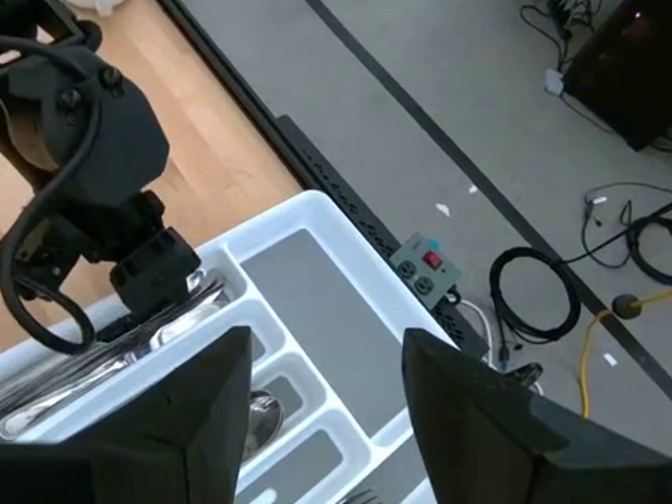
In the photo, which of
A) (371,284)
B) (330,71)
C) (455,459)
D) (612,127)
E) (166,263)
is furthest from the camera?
(612,127)

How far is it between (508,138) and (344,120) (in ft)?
2.300

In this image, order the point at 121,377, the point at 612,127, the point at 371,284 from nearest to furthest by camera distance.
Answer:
the point at 121,377 → the point at 371,284 → the point at 612,127

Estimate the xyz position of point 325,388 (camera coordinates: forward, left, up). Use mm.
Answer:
(416, 10, -117)

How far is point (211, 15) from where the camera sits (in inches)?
77.28

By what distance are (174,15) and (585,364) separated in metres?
1.585

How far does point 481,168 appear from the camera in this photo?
1.953 meters

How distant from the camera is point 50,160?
234mm

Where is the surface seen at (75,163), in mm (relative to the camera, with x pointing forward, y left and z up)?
(226, 128, 44)

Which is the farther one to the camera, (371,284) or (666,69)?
(666,69)

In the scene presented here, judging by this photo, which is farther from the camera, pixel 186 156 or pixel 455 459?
pixel 186 156

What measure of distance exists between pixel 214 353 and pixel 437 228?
66.97 inches

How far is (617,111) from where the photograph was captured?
223.7cm

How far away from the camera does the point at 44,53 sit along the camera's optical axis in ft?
0.733

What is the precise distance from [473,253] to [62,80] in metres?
1.630

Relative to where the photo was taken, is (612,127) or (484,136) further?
(612,127)

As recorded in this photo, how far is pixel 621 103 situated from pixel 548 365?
1.286m

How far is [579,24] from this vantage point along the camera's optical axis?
2630 mm

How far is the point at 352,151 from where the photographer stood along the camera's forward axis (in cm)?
181.1

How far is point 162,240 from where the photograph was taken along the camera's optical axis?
0.313 metres

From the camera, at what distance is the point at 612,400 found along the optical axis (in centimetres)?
160.5

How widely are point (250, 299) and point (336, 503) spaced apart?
0.182 m

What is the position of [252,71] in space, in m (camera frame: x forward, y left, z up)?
(1.872, 0.330, 0.705)
